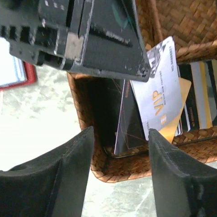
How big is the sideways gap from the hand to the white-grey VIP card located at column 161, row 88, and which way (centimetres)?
3.6 cm to the right
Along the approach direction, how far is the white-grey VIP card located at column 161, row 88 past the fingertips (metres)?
~0.050 m
